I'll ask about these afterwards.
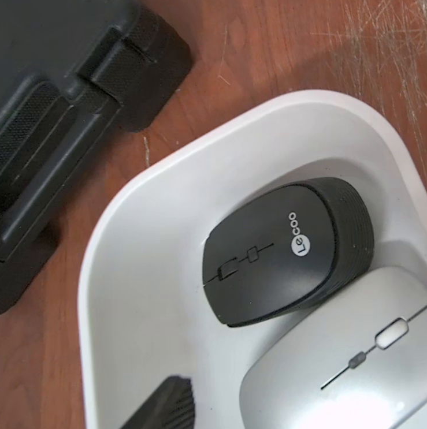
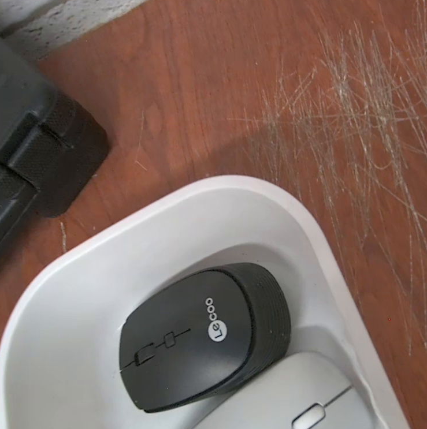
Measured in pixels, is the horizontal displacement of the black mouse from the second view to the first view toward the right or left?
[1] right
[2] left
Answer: 1
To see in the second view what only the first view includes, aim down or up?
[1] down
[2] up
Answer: 1
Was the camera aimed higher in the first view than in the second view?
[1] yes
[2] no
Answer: 2
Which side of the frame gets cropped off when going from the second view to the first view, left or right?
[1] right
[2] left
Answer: 1
